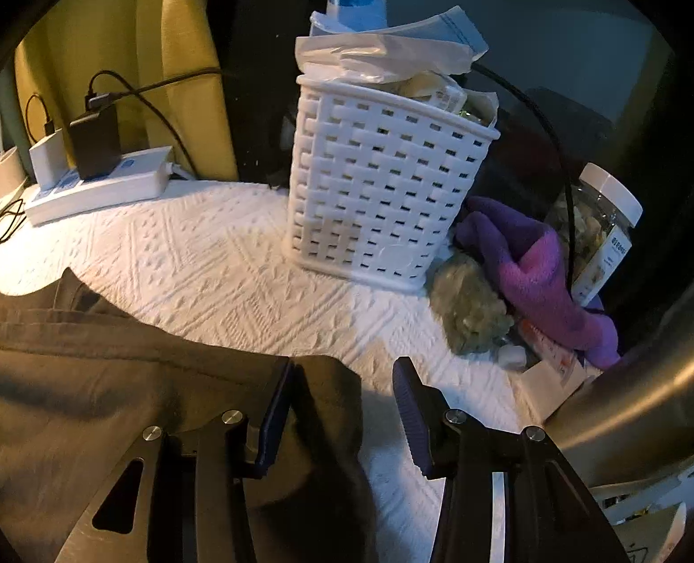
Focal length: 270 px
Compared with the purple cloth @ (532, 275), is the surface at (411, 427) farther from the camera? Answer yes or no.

no

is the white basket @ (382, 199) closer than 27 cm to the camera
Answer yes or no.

yes

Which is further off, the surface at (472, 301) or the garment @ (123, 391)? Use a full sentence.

Between the surface at (472, 301) and the garment @ (123, 391), the greater distance from the camera belongs to the surface at (472, 301).

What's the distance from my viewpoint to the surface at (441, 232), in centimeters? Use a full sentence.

In this image, the depth of the surface at (441, 232) is roughly 14.4 cm.

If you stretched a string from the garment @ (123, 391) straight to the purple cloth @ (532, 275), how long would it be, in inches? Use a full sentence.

Going straight from the garment @ (123, 391) to the purple cloth @ (532, 275) covers 9.0 in.

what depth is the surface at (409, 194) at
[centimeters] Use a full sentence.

The surface at (409, 194) is at a depth of 13.0 cm.

